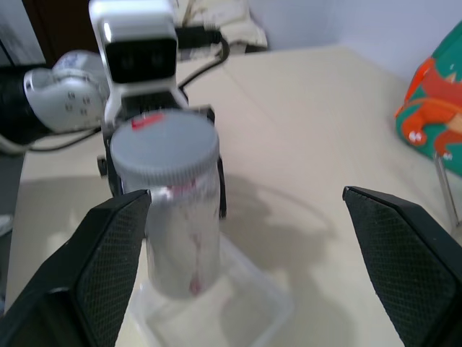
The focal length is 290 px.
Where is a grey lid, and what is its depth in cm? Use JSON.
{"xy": [166, 147], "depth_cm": 11.9}
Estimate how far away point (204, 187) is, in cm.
12.7
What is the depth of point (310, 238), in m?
0.345
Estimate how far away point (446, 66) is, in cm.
45.4
